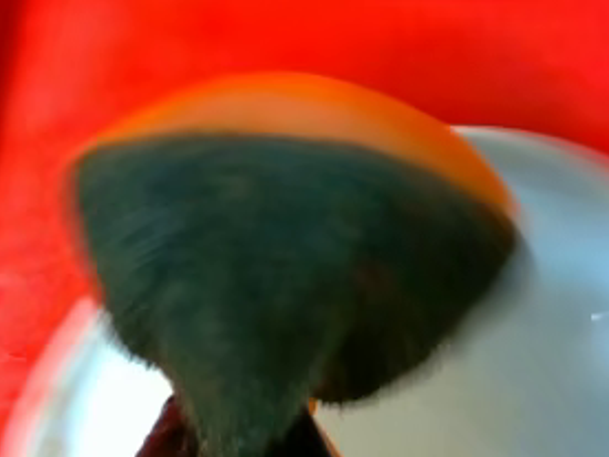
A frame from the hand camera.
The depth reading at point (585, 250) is 0.18 m.
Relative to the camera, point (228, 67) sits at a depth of 0.16 m.
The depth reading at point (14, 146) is 0.15 m.
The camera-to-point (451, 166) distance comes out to 0.17 m.
